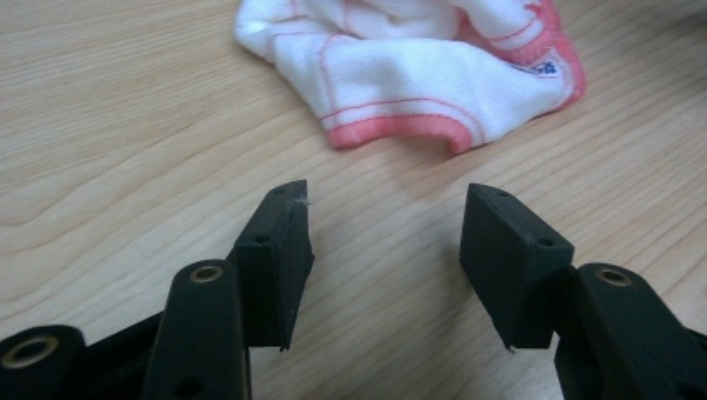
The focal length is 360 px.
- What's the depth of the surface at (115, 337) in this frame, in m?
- Its depth is about 0.062 meters.
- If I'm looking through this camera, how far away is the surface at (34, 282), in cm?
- Around 10.3 centimeters.
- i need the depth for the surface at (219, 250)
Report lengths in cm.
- 10.9 centimeters from the camera.
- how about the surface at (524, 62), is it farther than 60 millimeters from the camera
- yes
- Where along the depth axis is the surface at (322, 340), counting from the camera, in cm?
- That's 9.6 centimeters.
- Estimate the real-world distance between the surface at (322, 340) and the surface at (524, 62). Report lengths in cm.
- My estimate is 11.4 centimeters.
